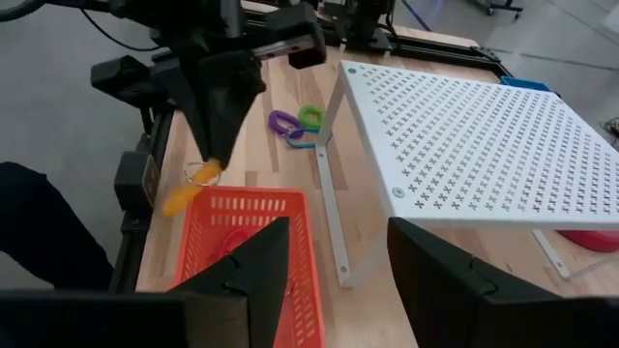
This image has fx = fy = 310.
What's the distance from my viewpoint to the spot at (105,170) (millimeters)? 1377 millimeters
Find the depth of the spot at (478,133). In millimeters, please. 324 millimeters
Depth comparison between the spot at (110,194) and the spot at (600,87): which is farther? The spot at (600,87)
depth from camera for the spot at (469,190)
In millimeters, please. 261 millimeters
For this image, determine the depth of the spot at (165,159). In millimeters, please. 385 millimeters
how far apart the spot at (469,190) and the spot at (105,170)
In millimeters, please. 1518 millimeters
